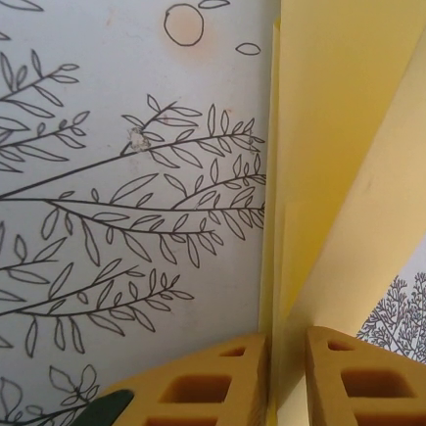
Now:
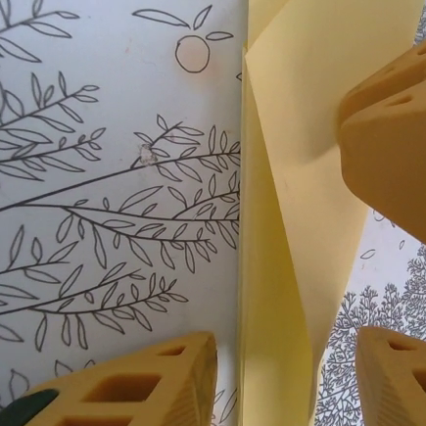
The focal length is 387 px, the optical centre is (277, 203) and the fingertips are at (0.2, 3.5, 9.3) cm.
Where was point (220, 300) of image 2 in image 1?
[230, 296]
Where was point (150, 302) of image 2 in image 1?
[151, 300]
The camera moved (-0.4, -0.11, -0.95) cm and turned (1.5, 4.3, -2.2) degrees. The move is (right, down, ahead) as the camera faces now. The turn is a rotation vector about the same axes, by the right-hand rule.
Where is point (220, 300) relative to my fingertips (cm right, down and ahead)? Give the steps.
In image 1: (230, 296)
Lens distortion: small
With the camera's turn undone = (230, 296) rotated by (-1.5, -4.3, 2.2) degrees = (196, 306)
Parallax in x = 196 − 220 = -24 px
Pixels from centre = 196 − 277 = -81 px
Depth = (focal length × move right − pixels from centre × move ahead) ÷ parallax = (387 × (-0.4) − (-81) × (-0.95)) ÷ (-24) = (-154.8 − 76.95) ÷ (-24) = -231.75 ÷ (-24) = 9.7 cm
Right of the camera = (x − centre x) × depth ÷ focal length = (220 − 277) × 9.7 ÷ 387 = -1.4 cm
Down from the camera = (y − centre y) × depth ÷ focal length = (300 − 203) × 9.7 ÷ 387 = 2.4 cm
Offset = (right, down, depth) − fingertips = (-1.4, 2.4, 9.7) − (0.2, 3.5, 9.3) = (-1.6, -1.1, 0.4) cm
Between the fingers? maybe
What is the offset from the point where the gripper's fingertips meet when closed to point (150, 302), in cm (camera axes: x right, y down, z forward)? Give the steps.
In image 1: (151, 300)
Lens distortion: small
With the camera's turn undone = (151, 300) rotated by (-1.5, -4.3, 2.2) degrees = (113, 308)
Parallax in x = 113 − 150 = -37 px
Pixels from centre = 113 − 277 = -164 px
Depth = (focal length × move right − pixels from centre × move ahead) ÷ parallax = (387 × (-0.4) − (-164) × (-0.95)) ÷ (-37) = (-154.8 − 155.8) ÷ (-37) = -310.6 ÷ (-37) = 8.4 cm
Right of the camera = (x − centre x) × depth ÷ focal length = (150 − 277) × 8.4 ÷ 387 = -2.8 cm
Down from the camera = (y − centre y) × depth ÷ focal length = (302 − 203) × 8.4 ÷ 387 = 2.1 cm
Offset = (right, down, depth) − fingertips = (-2.8, 2.1, 8.4) − (0.2, 3.5, 9.3) = (-3.0, -1.4, -0.9) cm
Between the fingers? maybe
